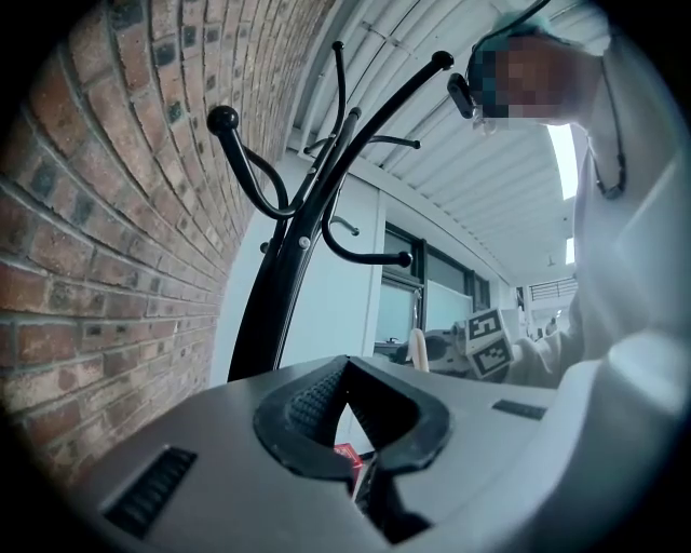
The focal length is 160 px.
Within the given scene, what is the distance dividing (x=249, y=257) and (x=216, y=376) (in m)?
0.859

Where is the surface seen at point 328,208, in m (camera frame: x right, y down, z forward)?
(-0.022, -0.085, 0.193)

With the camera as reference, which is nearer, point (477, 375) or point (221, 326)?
point (477, 375)

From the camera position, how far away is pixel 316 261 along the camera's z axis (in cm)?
131.2

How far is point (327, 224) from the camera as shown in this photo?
190 millimetres

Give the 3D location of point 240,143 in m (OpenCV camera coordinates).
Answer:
(-0.074, -0.093, 0.082)

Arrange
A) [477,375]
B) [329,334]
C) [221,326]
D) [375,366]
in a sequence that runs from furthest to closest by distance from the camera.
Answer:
[329,334], [221,326], [477,375], [375,366]

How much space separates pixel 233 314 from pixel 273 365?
3.554 ft

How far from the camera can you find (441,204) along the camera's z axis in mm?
2123

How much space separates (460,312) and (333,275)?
2867mm

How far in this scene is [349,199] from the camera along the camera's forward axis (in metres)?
1.612

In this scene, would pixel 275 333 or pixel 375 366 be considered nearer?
pixel 375 366

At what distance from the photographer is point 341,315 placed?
1312 mm

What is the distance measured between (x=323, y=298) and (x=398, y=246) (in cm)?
165.3

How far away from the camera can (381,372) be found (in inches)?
3.34

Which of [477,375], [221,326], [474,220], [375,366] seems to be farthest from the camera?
[474,220]

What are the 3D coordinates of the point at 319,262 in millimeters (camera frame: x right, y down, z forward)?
(-227, -113, 1318)

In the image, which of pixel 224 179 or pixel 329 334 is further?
pixel 329 334

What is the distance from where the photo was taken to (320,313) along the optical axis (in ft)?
4.054

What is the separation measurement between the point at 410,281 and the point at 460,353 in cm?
205.7

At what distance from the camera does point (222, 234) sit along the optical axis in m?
0.672

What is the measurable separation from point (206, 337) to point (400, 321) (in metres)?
2.019

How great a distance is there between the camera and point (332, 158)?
0.678 feet
